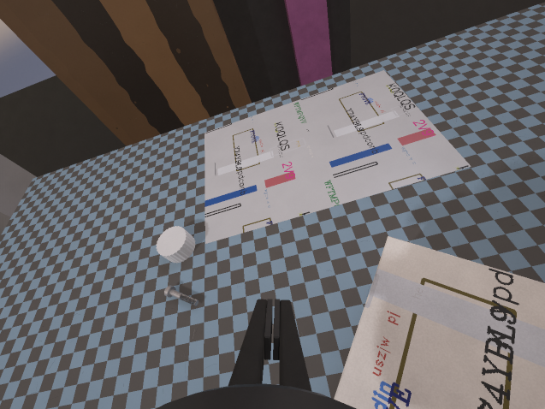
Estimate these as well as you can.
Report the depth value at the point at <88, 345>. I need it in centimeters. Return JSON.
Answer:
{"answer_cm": 26.3}
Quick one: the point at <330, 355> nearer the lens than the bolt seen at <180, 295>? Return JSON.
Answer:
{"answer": true}
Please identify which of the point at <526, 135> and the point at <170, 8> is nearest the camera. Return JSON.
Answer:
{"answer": "point at <526, 135>"}
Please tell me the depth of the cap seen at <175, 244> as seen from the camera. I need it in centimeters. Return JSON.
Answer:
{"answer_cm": 28.0}
